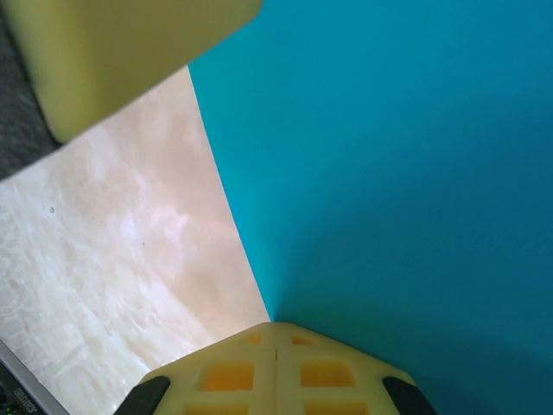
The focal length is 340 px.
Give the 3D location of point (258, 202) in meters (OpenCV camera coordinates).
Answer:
(-0.005, -0.002, 0.086)

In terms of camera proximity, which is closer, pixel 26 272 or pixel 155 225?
pixel 155 225

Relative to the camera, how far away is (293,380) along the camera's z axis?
62 mm

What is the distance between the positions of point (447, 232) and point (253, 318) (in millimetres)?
59

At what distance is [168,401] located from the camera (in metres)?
0.056

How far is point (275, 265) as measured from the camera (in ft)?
0.290

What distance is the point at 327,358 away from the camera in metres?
0.070

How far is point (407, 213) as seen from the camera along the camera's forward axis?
0.214 ft

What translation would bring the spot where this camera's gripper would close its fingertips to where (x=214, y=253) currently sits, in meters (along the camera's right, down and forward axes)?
(-0.019, -0.023, 0.008)

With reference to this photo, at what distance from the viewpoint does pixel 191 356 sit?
0.233 feet

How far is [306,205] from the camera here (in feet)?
0.256

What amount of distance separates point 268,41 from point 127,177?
73 mm

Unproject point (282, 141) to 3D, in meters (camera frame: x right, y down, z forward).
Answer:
(0.001, -0.016, 0.077)

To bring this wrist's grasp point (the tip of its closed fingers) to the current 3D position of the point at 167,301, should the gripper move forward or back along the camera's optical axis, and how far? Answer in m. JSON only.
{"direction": "forward", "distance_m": 0.032}

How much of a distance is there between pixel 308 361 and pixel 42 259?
0.622 feet

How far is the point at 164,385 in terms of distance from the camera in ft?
0.199

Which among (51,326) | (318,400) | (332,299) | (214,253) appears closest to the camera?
(318,400)

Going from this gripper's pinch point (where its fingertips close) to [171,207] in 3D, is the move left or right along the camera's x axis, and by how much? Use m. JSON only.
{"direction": "left", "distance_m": 0.034}

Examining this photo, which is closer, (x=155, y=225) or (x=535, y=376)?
(x=535, y=376)

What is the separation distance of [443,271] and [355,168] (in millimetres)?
26

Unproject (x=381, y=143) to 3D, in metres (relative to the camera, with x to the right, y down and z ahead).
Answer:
(0.020, -0.013, 0.064)

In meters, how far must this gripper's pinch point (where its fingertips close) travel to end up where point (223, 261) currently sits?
0.027

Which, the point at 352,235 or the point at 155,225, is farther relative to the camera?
the point at 155,225

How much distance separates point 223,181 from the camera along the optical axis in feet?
0.297

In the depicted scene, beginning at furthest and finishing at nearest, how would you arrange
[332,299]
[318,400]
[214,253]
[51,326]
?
[51,326] → [214,253] → [332,299] → [318,400]
